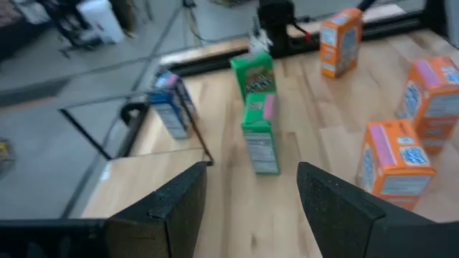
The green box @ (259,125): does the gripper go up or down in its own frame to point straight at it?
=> It's down.
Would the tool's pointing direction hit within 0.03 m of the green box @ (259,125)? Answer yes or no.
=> no
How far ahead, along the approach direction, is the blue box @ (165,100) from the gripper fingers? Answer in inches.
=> 12.9 in ahead.
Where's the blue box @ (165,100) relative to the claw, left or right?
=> Left for the blue box @ (165,100).
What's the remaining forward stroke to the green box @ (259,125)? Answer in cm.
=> Around 19.7 cm to go.
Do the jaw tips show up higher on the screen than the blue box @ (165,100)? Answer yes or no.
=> No.
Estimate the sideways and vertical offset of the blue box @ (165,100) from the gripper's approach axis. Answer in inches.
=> Shift 5.3 in to the left and 1.5 in down.
